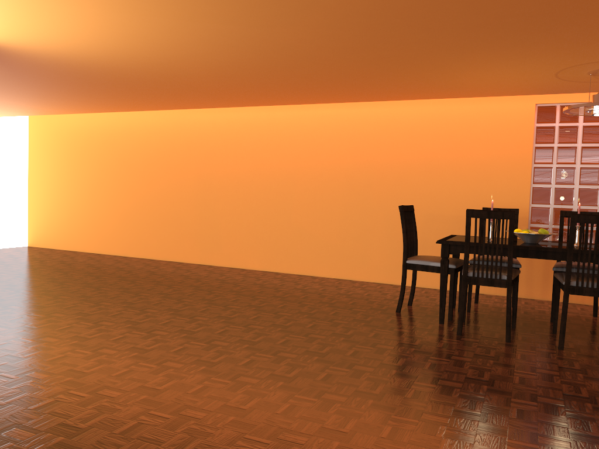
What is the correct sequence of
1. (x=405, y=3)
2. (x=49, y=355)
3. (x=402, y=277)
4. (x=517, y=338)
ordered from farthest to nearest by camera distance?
1. (x=402, y=277)
2. (x=517, y=338)
3. (x=49, y=355)
4. (x=405, y=3)

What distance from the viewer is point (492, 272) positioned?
3239mm

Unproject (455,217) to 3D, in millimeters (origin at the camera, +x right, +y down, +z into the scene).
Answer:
(1456, -68, 4845)

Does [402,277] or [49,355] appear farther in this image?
[402,277]

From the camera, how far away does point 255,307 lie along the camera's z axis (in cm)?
388

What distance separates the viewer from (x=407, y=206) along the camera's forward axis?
398cm

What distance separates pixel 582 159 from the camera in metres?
4.41

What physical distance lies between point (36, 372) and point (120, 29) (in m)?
1.81

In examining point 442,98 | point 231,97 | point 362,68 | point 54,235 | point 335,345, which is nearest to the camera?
point 335,345

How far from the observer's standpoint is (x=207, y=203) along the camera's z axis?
5.95 meters

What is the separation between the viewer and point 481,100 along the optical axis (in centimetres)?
471

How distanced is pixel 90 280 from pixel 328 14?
11.1ft

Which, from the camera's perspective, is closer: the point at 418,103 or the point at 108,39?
the point at 108,39

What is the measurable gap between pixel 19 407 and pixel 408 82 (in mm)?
3177

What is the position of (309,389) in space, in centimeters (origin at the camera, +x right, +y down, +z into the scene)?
(5, 72, 228)

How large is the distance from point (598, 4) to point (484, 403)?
69.9 inches

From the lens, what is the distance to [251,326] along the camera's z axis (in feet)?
10.9

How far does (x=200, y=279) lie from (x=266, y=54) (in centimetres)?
250

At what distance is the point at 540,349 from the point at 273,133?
3.50m

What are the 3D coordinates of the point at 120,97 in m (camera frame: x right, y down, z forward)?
(-1.71, -1.21, 4.97)

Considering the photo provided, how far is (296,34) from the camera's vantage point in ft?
9.19

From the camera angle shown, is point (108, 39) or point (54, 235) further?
point (54, 235)

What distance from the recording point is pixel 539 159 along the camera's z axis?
455 centimetres
